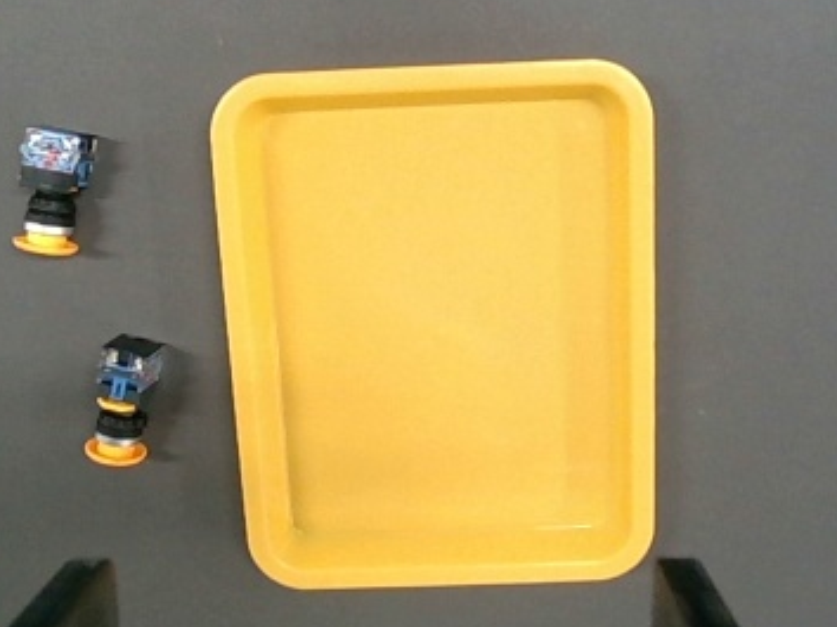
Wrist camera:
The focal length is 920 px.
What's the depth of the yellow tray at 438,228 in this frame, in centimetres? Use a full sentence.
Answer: From the lens, the yellow tray at 438,228 is about 58.7cm away.
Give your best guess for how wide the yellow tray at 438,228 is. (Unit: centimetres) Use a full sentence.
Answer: Edge to edge, the yellow tray at 438,228 spans 26.5cm.
